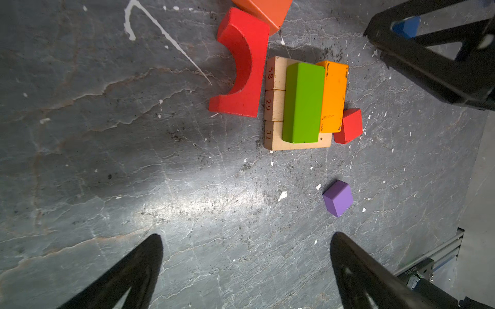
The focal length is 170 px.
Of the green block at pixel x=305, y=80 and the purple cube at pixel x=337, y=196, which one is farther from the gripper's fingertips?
purple cube
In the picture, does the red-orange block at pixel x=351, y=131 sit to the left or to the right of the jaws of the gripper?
right
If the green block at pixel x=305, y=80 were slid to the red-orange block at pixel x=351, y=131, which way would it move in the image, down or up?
down
